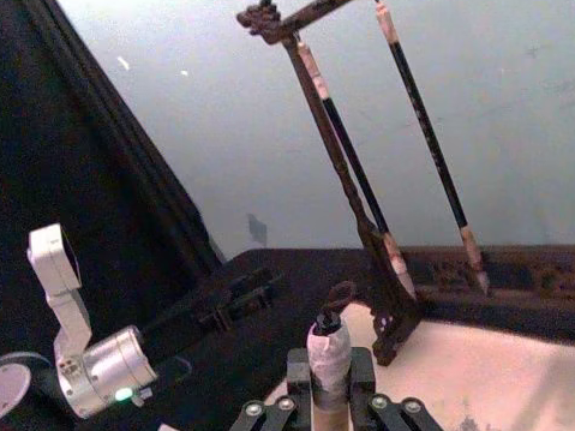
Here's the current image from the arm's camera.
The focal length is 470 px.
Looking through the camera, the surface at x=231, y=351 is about 66.5 centimeters away.
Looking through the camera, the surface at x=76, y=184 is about 97.8 centimeters away.
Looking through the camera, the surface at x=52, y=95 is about 97.0 centimeters away.
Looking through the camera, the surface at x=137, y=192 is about 105.3 centimeters away.
